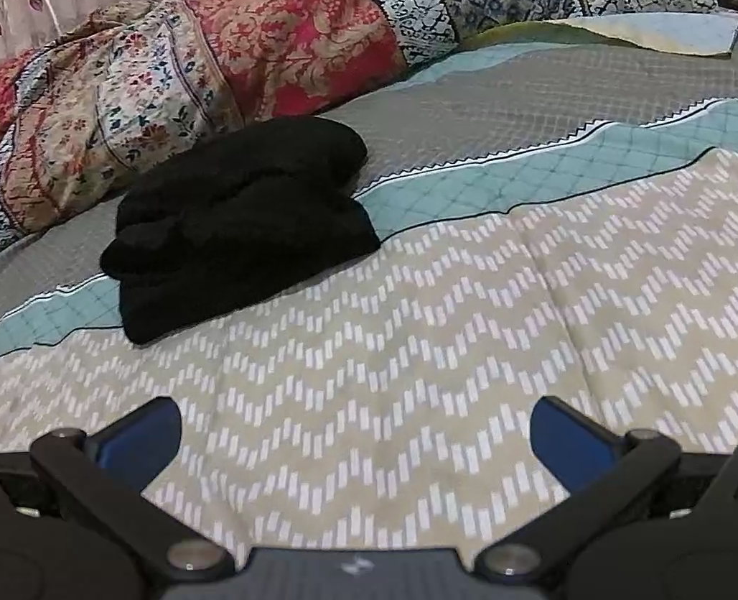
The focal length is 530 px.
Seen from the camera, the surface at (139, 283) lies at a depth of 37.8 centimeters.
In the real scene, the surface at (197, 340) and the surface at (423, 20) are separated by 47.5 centimeters, point to point.
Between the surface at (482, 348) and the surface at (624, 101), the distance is 31.5 centimeters.
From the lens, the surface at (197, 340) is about 37.3 centimeters away.
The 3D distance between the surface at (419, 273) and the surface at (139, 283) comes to 20.7 centimeters.
